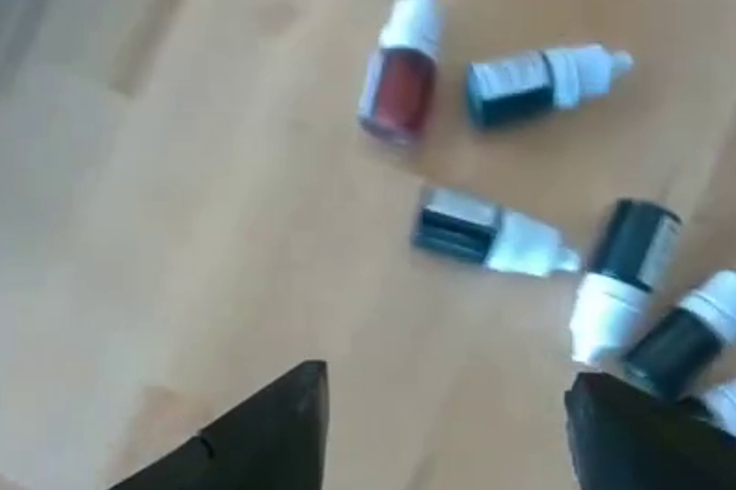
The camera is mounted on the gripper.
If the image were mirrored left-to-right, which side would the red-labelled bottle at (403, 64) be on relative to the white cap at (725, 300), left or right?
right
Which border of the frame, right or left, lies furthest from the white cap at (725, 300)?
left
